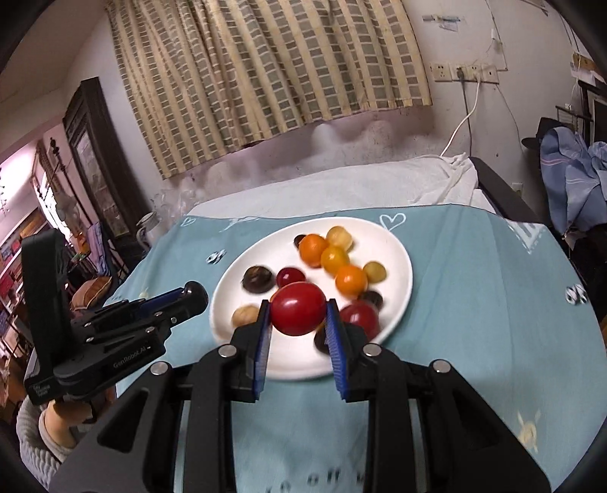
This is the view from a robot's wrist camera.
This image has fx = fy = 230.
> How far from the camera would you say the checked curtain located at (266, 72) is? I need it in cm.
~71.7 cm
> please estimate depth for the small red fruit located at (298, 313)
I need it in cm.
~11.0 cm
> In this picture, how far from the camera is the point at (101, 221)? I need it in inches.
~55.7 in
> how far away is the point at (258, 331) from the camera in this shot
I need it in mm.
~92 mm
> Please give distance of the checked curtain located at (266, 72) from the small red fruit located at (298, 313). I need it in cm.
~95.0 cm
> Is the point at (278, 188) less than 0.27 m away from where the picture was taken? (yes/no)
no
